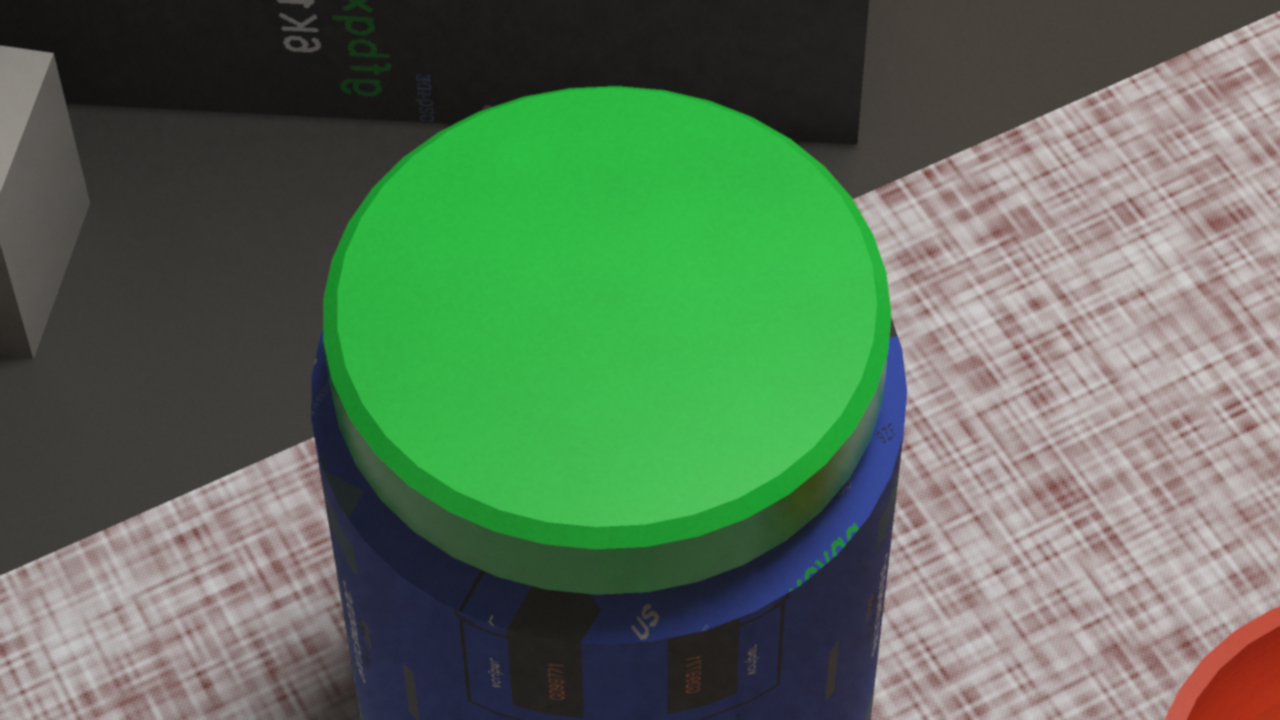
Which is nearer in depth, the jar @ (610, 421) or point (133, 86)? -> jar @ (610, 421)
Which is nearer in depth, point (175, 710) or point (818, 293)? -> point (818, 293)
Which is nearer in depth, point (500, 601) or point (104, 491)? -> point (500, 601)
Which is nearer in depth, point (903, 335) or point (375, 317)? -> point (375, 317)
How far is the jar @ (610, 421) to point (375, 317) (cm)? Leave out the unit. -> 3.4
